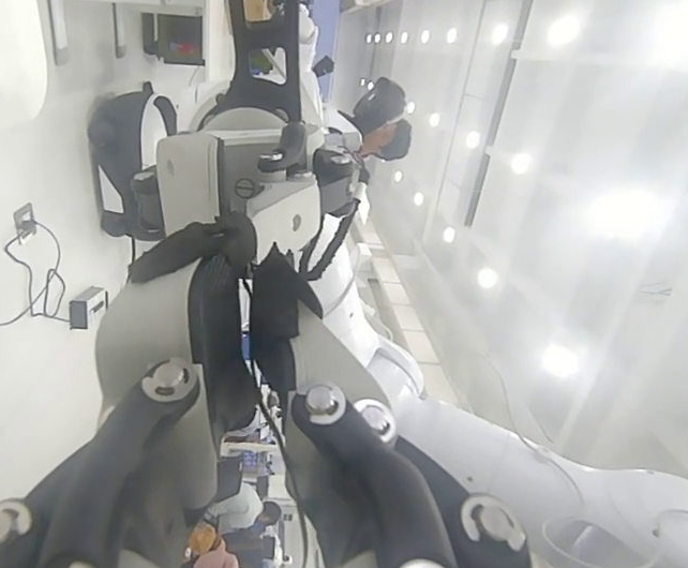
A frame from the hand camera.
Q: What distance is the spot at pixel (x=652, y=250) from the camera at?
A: ~4.9 metres.
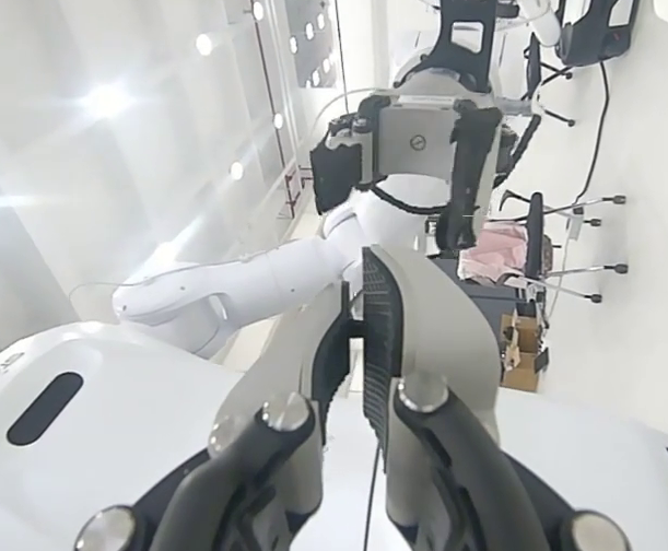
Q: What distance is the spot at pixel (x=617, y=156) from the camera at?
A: ~2.7 metres.
